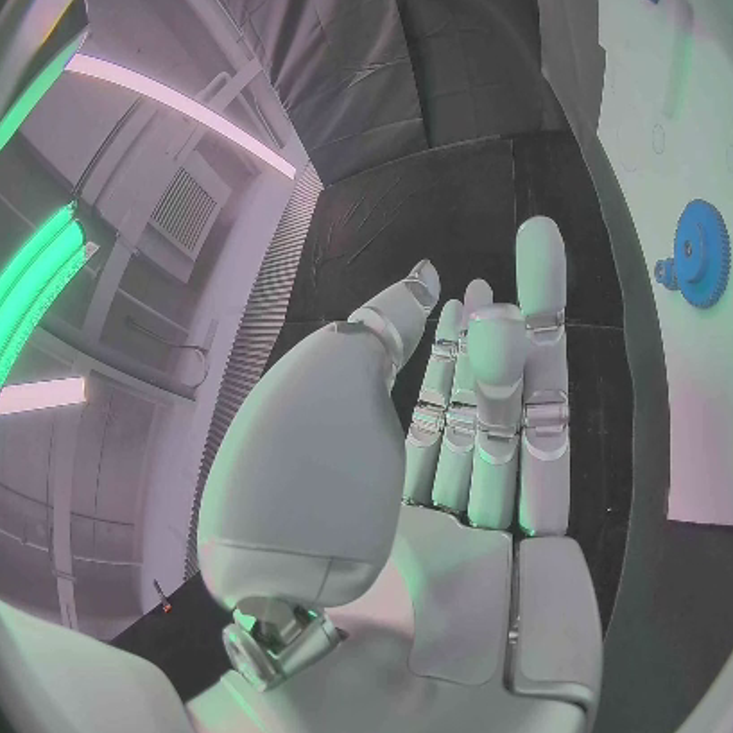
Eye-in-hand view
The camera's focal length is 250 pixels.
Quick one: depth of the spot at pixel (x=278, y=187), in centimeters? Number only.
202.3
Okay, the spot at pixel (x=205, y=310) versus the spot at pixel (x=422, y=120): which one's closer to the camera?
spot at pixel (x=422, y=120)
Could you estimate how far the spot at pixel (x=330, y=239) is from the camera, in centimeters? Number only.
115.3
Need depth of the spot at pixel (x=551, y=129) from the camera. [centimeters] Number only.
56.7
